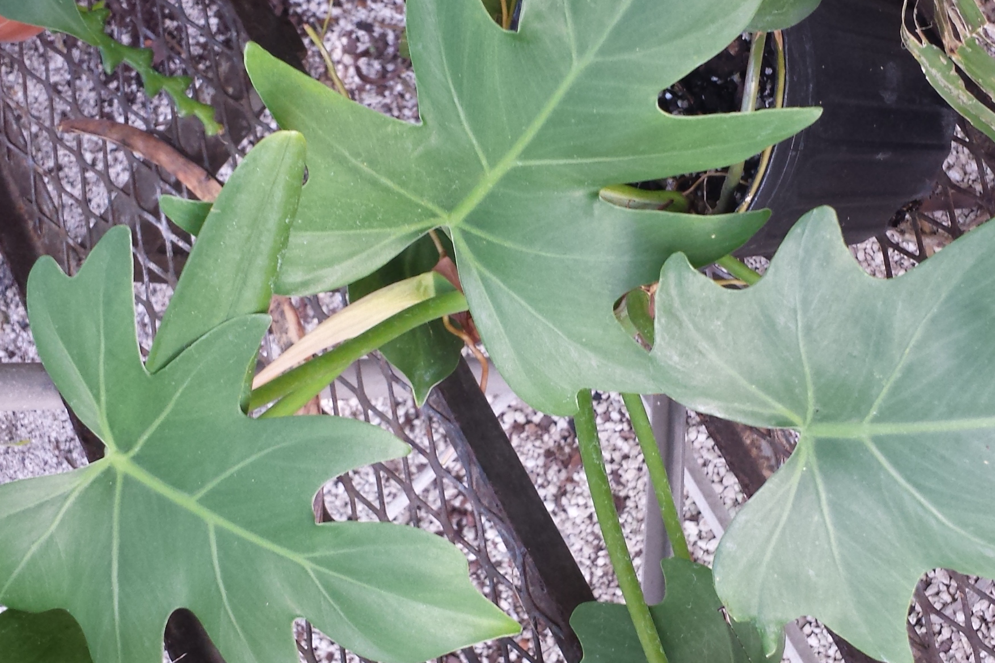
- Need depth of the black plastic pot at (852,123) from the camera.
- Roughly 55.0 centimeters
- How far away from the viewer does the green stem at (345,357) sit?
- Roughly 46.7 centimeters
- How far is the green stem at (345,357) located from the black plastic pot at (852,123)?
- Roughly 23.9 centimeters
